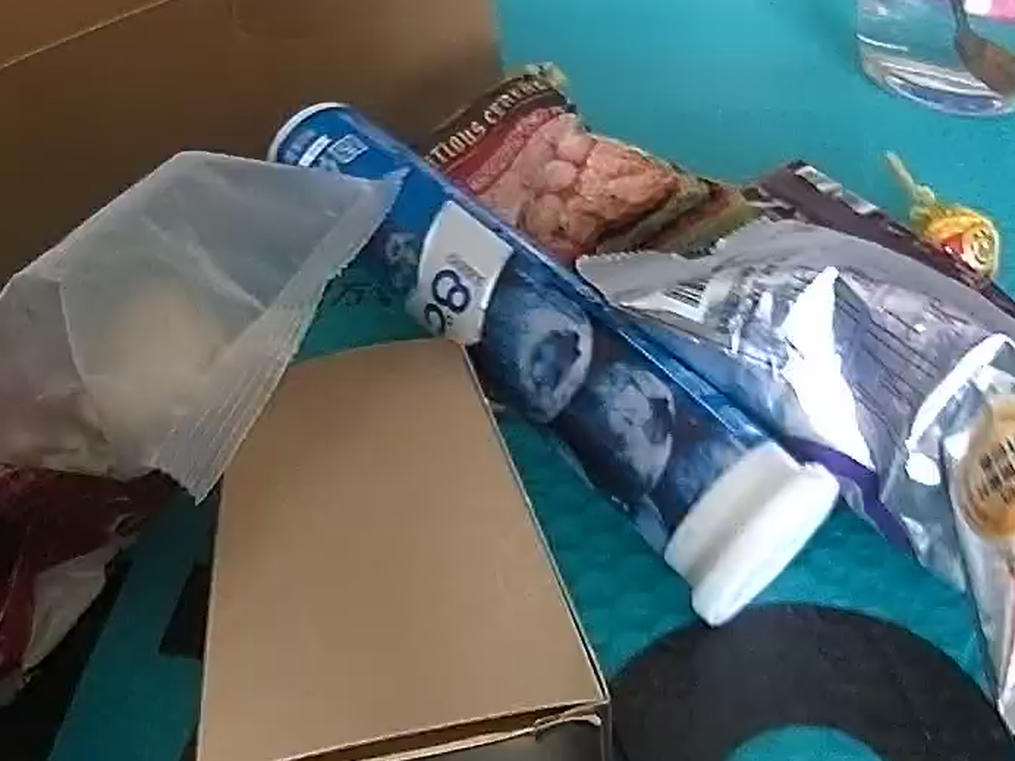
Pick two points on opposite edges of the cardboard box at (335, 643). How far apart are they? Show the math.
Real size ≈ 4.4 cm
Edges: (204, 666), (568, 604)
Apparent size = √((568 - 204)² + (666 - 604)²) = 369 px
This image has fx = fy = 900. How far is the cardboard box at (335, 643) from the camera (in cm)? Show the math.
Depth = focal length · real size / apparent size = 900 · 4.4 / 369 = 10.7 cm
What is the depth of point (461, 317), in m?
0.17
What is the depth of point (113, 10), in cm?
40.5
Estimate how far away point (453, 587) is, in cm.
11.0
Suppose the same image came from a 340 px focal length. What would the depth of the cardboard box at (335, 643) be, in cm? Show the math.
Depth = focal length · real size / apparent size = 340 · 4.4 / 369 = 4.1 cm
